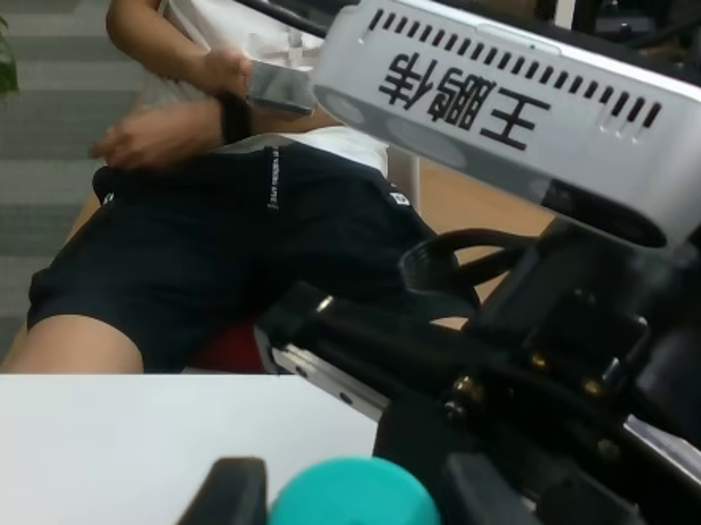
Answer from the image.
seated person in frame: True
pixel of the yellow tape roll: No yellow tape roll in this image
